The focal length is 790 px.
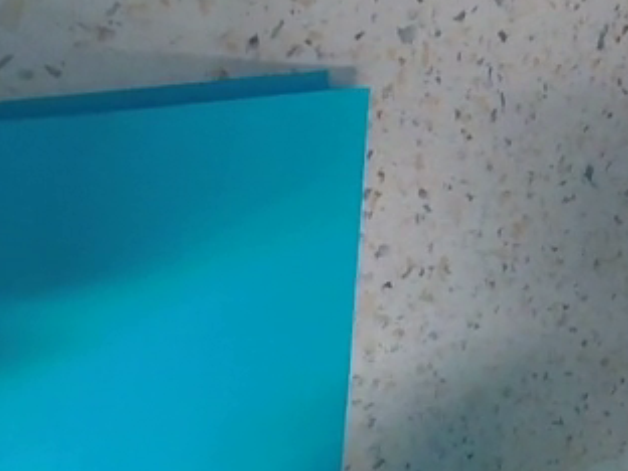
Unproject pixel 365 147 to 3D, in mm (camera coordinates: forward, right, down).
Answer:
(151, 9, -17)

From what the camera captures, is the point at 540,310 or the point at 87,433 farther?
the point at 540,310

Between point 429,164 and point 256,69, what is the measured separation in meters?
0.048

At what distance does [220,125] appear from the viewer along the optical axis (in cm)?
12.9

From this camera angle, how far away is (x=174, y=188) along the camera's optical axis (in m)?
0.126

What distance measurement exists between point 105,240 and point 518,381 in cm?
12.4

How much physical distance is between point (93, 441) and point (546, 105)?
124mm

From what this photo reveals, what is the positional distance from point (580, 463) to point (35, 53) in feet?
0.631

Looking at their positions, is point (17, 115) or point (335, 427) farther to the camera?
point (335, 427)

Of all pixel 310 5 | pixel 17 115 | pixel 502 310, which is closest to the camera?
pixel 17 115

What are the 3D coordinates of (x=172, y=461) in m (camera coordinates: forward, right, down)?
(0.141, -0.026, 0.041)

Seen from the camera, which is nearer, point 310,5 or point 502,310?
point 310,5

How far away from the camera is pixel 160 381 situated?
0.135 metres

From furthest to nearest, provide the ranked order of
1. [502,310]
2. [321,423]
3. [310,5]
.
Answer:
1. [502,310]
2. [321,423]
3. [310,5]

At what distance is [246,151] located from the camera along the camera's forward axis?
0.134 m

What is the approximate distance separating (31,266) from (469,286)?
0.105 m

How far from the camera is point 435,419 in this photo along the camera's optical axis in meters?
0.188

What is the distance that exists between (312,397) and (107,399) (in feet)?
0.151

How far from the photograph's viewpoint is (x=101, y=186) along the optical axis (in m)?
0.118

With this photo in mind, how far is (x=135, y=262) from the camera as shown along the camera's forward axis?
126 millimetres

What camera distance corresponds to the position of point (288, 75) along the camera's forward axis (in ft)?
0.459

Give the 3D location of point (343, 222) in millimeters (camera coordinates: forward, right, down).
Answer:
(153, 5, -2)

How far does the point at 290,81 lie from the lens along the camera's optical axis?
0.460 feet
